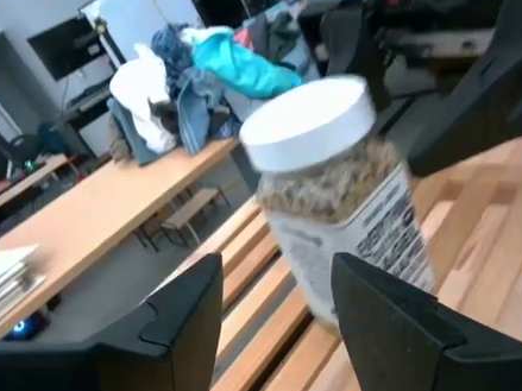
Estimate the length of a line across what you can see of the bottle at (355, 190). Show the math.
Physical size ≈ 5.6 cm
Opposite edges: (270, 224), (407, 171)
Size in pixels = sqrt((407 - 270)^2 + (224 - 171)^2) = 147 px
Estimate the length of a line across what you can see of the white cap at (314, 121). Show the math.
Physical size ≈ 4.7 cm
Opposite edges: (249, 154), (368, 95)
Size in pixels = sqrt((368 - 249)^2 + (154 - 95)^2) = 133 px
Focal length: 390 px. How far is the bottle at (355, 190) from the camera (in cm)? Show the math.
Distance from the camera = focal length * physical size / size in pixels = 390 * 5.6 / 147 = 14.9 cm
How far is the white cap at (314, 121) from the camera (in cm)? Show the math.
Distance from the camera = focal length * physical size / size in pixels = 390 * 4.7 / 133 = 13.8 cm
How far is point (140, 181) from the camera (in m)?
1.221
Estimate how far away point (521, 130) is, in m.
0.145
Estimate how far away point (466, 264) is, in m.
0.182
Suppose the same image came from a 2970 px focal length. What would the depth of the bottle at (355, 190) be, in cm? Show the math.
Distance from the camera = focal length * physical size / size in pixels = 2970 * 5.6 / 147 = 113.1 cm
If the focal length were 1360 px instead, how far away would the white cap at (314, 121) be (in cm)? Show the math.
Distance from the camera = focal length * physical size / size in pixels = 1360 * 4.7 / 133 = 48.1 cm
